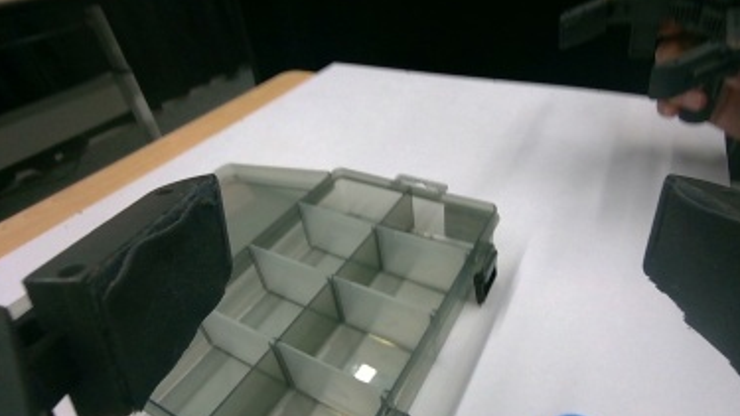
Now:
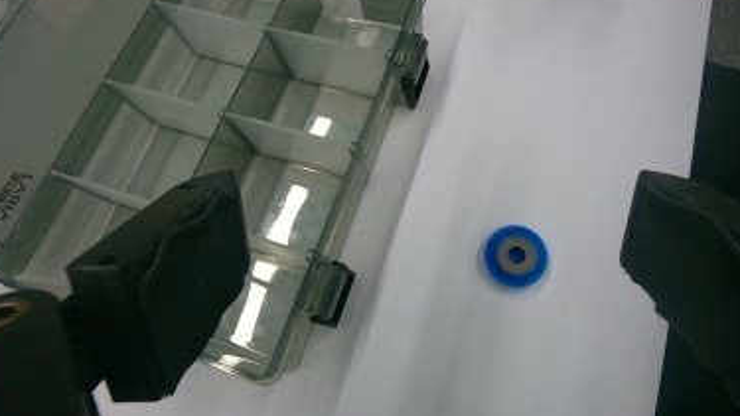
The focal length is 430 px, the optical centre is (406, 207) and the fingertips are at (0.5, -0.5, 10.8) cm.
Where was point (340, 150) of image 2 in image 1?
[419, 316]
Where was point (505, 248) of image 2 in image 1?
out of view
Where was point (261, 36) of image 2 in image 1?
[368, 232]
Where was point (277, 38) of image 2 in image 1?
[381, 235]
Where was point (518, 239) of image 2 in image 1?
out of view
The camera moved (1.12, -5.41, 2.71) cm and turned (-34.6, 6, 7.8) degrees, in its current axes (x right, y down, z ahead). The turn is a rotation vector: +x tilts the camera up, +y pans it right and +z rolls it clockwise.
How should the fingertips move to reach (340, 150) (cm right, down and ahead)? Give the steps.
Same point in image 1: (419, 316)
Lens distortion: small
Without the rotation = (419, 316) rotated by (34.6, -6, -7.8) degrees = (369, 48)
Parallax in y = 48 − 150 = -102 px
Pixels from centre = 48 − 207 = -159 px
Depth = (focal length × move down − pixels from centre × move ahead) ÷ parallax = (430 × (-5.41) − (-159) × 2.71) ÷ (-102) = (-2326.3 − (-430.89)) ÷ (-102) = -1895.41 ÷ (-102) = 18.6 cm
Right of the camera = (x − centre x) × depth ÷ focal length = (340 − 406) × 18.6 ÷ 430 = -2.9 cm
Down from the camera = (y − centre y) × depth ÷ focal length = (150 − 207) × 18.6 ÷ 430 = -2.5 cm
Offset = (right, down, depth) − fingertips = (-2.9, -2.5, 18.6) − (0.5, -0.5, 10.8) = (-3.4, -2.0, 7.8) cm
Would the fingertips close on that exact spot? no
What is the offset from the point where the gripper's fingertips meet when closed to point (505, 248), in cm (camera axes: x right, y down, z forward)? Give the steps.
Same point in image 1: out of view, so can't triangulate
Depth by eye ≈ 19.8 cm
Right of the camera = (x − centre x) × depth ÷ focal length = (505 − 406) × 19.8 ÷ 430 = 4.6 cm
Down from the camera = (y − centre y) × depth ÷ focal length = (248 − 207) × 19.8 ÷ 430 = 1.9 cm
Offset = (right, down, depth) − fingertips = (4.6, 1.9, 19.8) − (0.5, -0.5, 10.8) = (4.1, 2.4, 9.0) cm
Would the fingertips close on that exact spot? no
